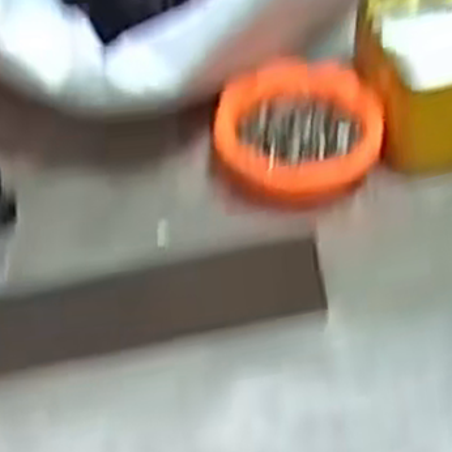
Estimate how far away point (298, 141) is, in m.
0.484
